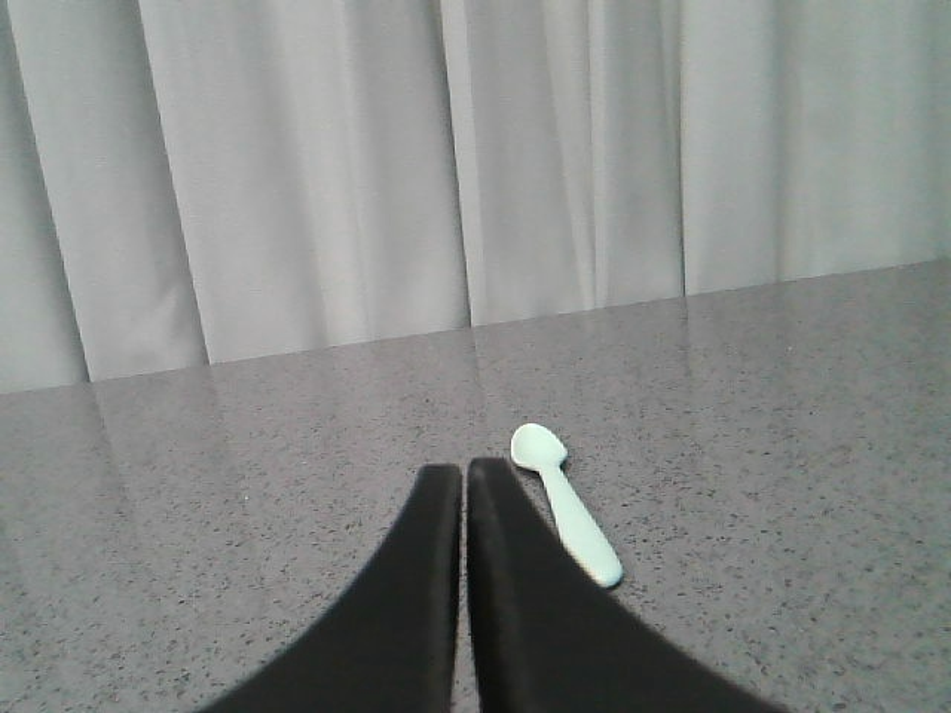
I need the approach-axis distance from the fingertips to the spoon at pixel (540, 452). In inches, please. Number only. 11.0
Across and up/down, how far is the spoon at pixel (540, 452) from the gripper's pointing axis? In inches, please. 2.1 to the right; 6.3 down
